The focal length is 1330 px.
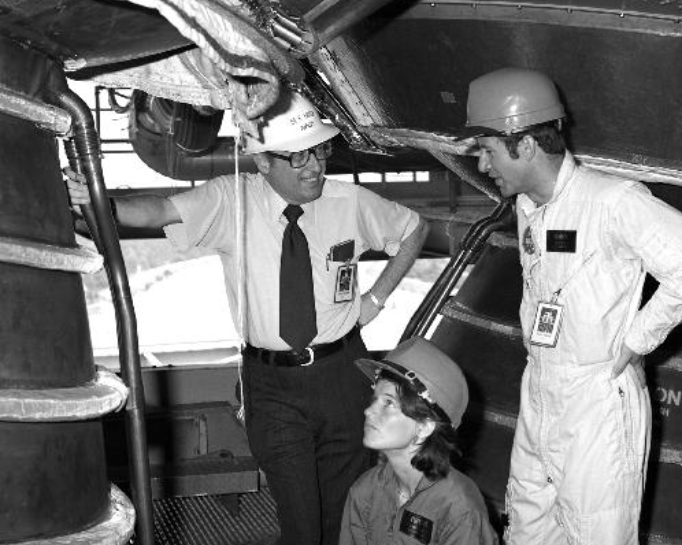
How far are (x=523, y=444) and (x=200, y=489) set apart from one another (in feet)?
7.47

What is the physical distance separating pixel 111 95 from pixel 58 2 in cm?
481

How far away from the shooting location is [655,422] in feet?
15.2

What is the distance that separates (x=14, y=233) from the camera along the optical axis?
2129mm

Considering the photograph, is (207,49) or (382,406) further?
(382,406)

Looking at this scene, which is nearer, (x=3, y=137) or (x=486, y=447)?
(x=3, y=137)

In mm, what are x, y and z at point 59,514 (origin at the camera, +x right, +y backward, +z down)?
(-460, -2170, 395)

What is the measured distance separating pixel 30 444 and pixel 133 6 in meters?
0.75

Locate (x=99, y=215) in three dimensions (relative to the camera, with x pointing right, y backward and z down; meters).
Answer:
(-0.46, -2.53, -0.11)

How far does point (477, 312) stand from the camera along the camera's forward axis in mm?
5018

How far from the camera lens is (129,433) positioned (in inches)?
98.3

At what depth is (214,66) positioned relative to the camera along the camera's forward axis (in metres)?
2.45

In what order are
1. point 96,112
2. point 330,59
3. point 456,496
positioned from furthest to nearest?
point 96,112 → point 330,59 → point 456,496

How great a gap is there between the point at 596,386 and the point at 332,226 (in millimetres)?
1242

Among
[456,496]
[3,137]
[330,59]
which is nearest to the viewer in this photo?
[3,137]

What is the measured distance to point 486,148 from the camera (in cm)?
398

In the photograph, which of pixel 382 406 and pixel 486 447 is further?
pixel 486 447

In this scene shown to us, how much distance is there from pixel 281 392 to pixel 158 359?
7.40m

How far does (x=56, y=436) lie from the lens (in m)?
2.18

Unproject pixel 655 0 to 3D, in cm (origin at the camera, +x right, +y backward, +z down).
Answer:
(82, -347, -71)

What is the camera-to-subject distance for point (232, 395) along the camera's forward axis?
699cm

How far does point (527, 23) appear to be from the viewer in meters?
3.74

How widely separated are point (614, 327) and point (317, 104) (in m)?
1.45
